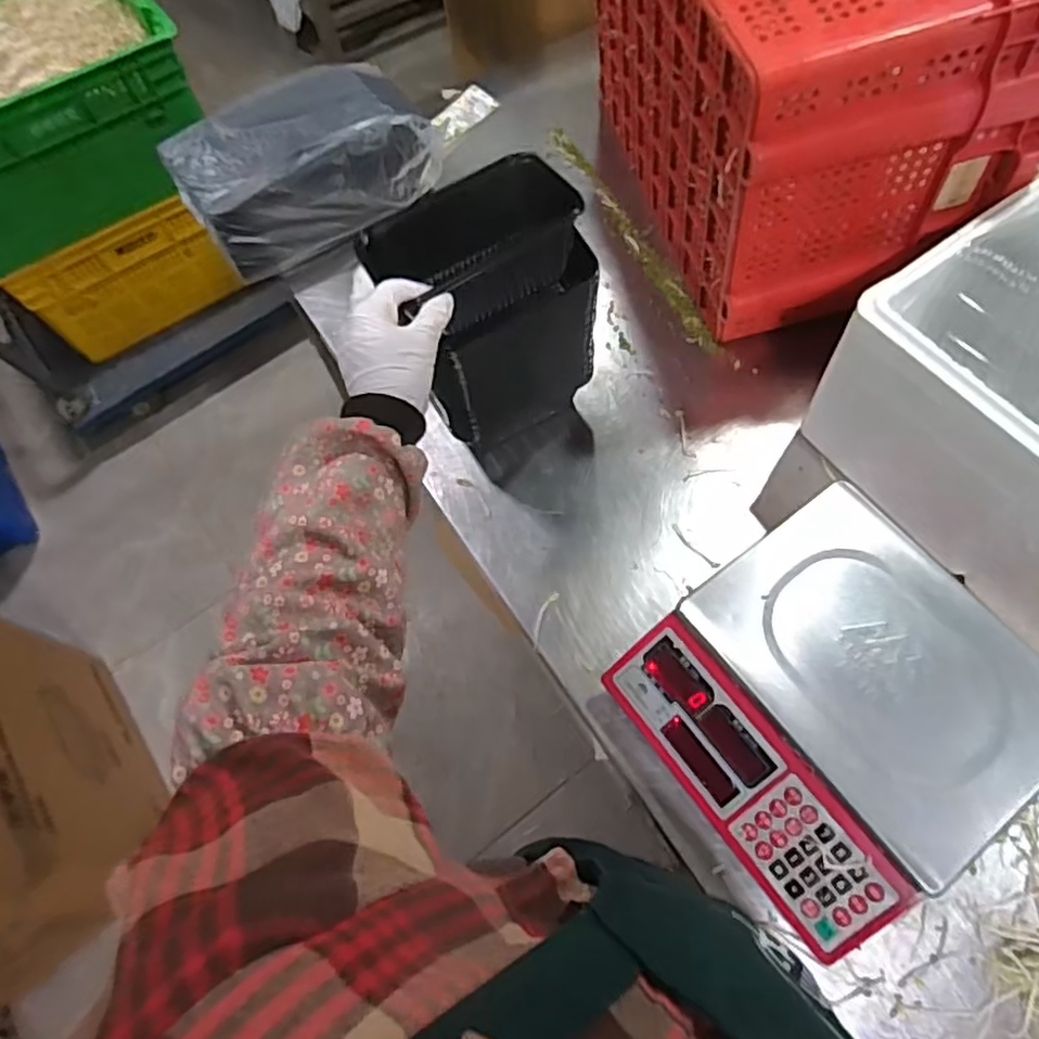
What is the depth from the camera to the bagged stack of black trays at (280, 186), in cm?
98.4
